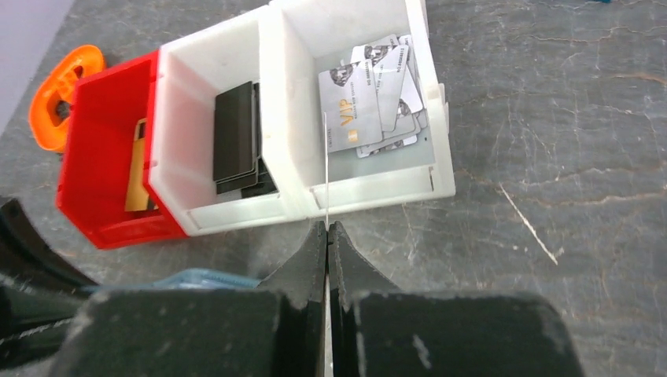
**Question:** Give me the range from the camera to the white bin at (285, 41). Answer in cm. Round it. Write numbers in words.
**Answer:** Twenty-eight centimetres

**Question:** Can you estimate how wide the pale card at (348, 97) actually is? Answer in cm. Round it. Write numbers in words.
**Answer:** Five centimetres

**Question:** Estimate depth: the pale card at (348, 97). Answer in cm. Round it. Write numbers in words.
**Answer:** Thirty-two centimetres

